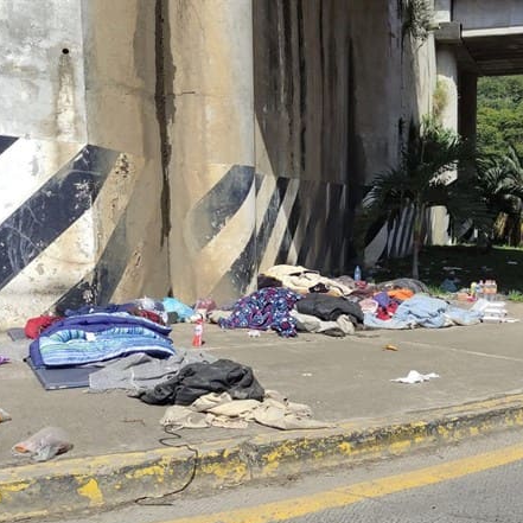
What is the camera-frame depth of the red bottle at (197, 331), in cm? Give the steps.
Opposite edges: (197, 319), (197, 347)
Actual size parallel to the image plane: about 27.6 cm
Size in the image = 347 - 319 = 28 px
Focal length: about 700 px
Depth = focal length * actual size / size in the image = 700 * 27.6 / 28 = 690.0 cm
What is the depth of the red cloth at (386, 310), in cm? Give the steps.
Opposite edges: (376, 310), (396, 310)
Actual size parallel to the image plane: about 26.2 cm
Size in the image = 396 - 376 = 20 px
Depth = focal length * actual size / size in the image = 700 * 26.2 / 20 = 917.0 cm
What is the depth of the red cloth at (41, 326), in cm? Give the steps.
Opposite edges: (27, 338), (55, 315)
Actual size parallel to the image plane: about 35.6 cm
Size in the image = sqrt((55 - 27)^2 + (338 - 315)^2) = 36 px
Depth = focal length * actual size / size in the image = 700 * 35.6 / 36 = 692.2 cm
